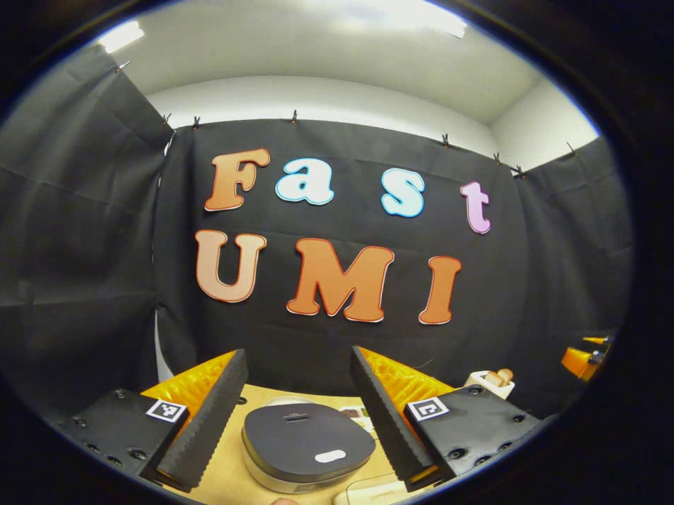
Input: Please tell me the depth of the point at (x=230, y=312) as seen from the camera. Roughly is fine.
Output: 779 millimetres.
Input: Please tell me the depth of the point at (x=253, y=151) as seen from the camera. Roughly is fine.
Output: 854 millimetres.
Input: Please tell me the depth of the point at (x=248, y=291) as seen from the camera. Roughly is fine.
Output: 783 millimetres.
